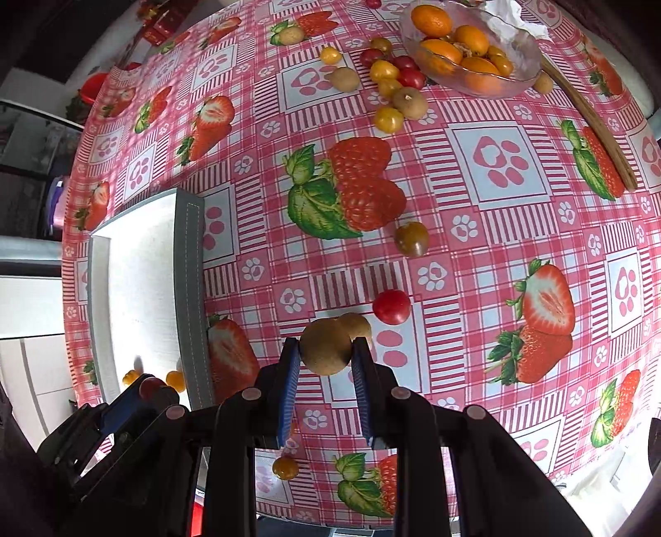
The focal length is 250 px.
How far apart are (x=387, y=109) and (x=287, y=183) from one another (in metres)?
0.094

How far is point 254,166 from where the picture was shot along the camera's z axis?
193 millimetres

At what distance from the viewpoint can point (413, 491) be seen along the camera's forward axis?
0.132 ft

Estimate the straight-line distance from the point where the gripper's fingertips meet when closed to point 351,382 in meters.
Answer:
0.053

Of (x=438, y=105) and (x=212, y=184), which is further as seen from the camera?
(x=212, y=184)

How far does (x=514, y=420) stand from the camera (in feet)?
0.426

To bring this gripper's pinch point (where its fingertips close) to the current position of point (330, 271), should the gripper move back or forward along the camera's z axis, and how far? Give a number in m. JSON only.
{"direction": "forward", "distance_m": 0.043}

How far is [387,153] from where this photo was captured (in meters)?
0.163

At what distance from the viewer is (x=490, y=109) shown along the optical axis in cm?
13.8

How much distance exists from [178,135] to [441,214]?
0.290 metres

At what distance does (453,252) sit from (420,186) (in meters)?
0.050

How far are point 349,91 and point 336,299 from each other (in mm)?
169

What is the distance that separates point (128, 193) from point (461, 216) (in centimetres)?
37.7

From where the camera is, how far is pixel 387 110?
0.476ft

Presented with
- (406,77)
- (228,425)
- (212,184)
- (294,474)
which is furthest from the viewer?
(212,184)

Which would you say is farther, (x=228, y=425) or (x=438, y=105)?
(x=438, y=105)

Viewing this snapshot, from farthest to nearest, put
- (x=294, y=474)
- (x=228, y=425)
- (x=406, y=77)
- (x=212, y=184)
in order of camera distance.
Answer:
(x=212, y=184), (x=294, y=474), (x=406, y=77), (x=228, y=425)

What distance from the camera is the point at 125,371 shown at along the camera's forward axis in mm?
239

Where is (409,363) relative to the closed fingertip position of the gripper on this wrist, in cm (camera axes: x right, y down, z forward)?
(5.5, 1.8, 2.7)

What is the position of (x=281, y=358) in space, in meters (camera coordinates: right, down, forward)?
(-0.018, 0.032, 0.101)

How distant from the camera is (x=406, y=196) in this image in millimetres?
159

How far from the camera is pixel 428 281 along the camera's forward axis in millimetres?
154

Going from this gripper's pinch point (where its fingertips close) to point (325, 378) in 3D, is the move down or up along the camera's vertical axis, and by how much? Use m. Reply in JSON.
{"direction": "down", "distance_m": 0.032}

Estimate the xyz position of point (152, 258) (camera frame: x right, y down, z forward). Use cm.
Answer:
(-18.0, -2.4, 22.1)

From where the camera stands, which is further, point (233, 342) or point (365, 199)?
point (233, 342)

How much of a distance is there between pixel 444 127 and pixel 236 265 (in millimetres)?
196

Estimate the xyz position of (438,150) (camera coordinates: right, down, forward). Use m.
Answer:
(0.082, -0.094, 0.152)
